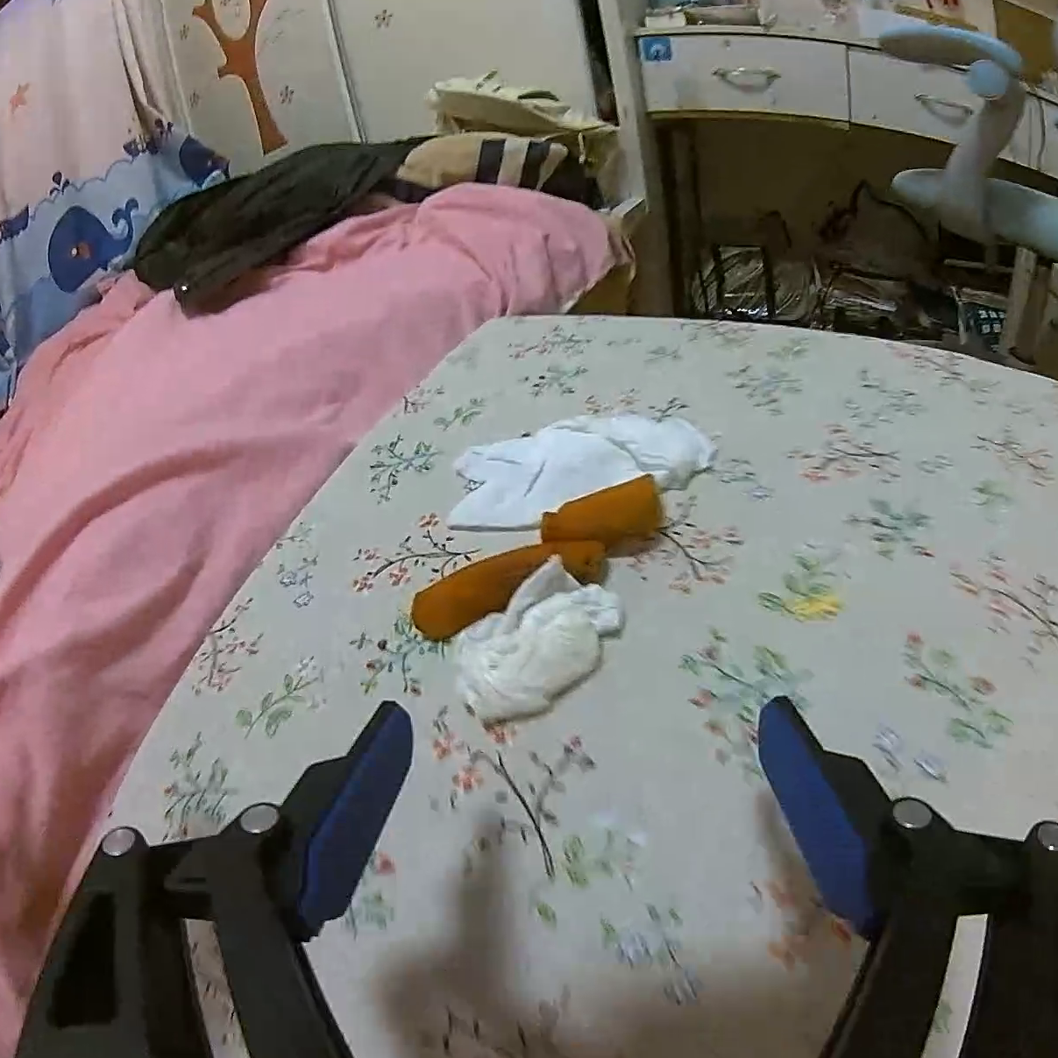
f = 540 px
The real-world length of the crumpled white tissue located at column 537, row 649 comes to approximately 6.3 centimetres.
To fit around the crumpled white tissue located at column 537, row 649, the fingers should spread 3.6 centimetres.
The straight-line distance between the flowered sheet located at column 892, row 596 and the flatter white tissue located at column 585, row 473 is 14.2 centimetres.
